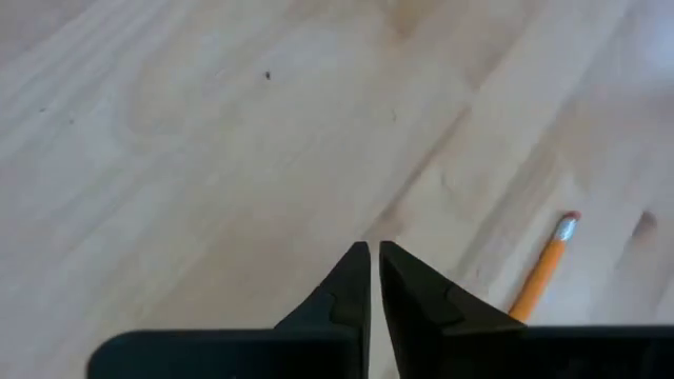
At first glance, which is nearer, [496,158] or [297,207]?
[297,207]

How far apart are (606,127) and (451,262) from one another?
5.45 inches

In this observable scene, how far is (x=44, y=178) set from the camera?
0.113 meters

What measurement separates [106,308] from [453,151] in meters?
0.159

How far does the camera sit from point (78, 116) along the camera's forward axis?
117 mm

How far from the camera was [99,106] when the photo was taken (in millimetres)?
119

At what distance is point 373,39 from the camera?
6.15 inches

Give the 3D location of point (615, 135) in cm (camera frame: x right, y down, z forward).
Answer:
(17.1, -3.6, 20.9)

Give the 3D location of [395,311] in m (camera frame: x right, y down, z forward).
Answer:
(0.014, 0.030, 0.086)

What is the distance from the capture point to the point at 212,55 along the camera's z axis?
5.21 inches

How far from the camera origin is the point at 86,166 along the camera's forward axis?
0.117 metres

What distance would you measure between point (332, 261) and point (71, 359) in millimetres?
97

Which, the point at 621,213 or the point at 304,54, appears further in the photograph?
the point at 621,213

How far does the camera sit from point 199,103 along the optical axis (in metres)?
0.130

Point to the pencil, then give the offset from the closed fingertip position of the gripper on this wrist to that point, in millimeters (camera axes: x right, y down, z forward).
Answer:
(539, 271), offset (98, 23, 73)

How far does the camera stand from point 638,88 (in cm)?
21.8

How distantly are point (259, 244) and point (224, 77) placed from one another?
0.067 meters

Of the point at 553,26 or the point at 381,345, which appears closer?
the point at 381,345
